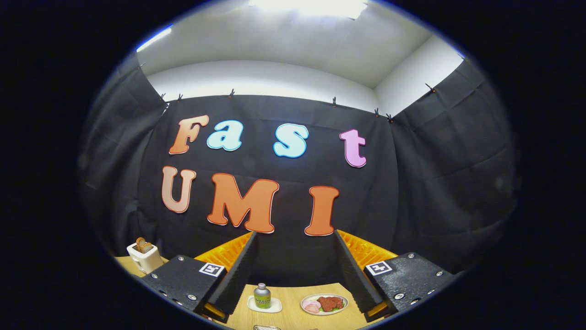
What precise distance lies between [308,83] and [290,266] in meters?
1.748

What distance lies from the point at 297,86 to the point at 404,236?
1.660 m

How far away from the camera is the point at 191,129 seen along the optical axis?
0.801m

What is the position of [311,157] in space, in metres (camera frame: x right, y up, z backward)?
(0.080, 0.085, -0.839)

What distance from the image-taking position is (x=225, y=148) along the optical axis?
31.22 inches

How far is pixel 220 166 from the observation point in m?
0.759

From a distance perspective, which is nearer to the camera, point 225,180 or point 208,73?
point 225,180

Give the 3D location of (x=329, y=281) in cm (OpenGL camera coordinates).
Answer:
(19.1, -73.0, -62.2)

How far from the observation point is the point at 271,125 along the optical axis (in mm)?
877

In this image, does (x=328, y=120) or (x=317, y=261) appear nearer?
(x=317, y=261)

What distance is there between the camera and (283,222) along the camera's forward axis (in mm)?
711

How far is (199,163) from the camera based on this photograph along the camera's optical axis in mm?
745

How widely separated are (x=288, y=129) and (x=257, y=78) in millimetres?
907

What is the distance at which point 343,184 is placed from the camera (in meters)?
0.815

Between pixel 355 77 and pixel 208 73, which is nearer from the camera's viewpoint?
pixel 208 73

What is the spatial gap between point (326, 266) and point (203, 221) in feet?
2.384

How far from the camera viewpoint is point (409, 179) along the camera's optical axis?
2.478 feet
